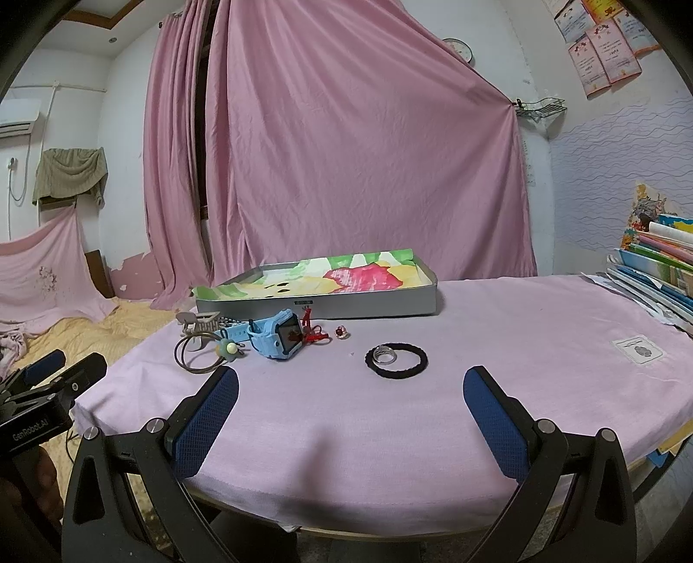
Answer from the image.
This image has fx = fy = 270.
**Question:** distance from camera to point (x=316, y=245), in m?
**Answer:** 1.160m

**Question:** Please report the distance between the lens and point (x=369, y=122). (Unit: m)
**Answer:** 1.035m

**Question:** Verify: point (x=262, y=448) has smaller depth from the camera than point (x=213, y=254).
**Answer:** yes

**Question:** Depth reading at point (x=292, y=120), in m?
**Answer:** 1.062m

**Question:** Distance from camera to point (x=185, y=97): does it exceed 0.7m?
**Answer:** yes

**Question:** From the camera, how far is point (x=506, y=451), in m?
**Answer:** 0.064m

